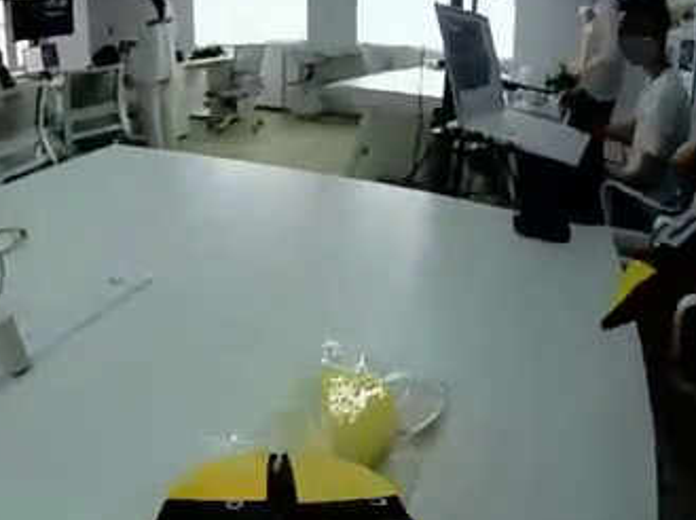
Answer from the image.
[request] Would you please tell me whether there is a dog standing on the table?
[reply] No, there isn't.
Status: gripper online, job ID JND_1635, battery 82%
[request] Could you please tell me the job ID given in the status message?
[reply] JND_1635
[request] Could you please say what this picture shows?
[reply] It shows a gripper with yellow and black jaws near a yellow item in clear plastic on a large pale table, in a room with people, chairs and an open laptop.
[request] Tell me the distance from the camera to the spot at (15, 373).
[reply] 33.0 centimetres
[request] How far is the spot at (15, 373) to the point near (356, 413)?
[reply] 31.9 centimetres
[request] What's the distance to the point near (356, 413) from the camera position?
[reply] 30.3 centimetres
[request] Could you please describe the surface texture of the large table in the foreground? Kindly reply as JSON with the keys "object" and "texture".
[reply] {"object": "large table", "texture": "smooth and plain"}
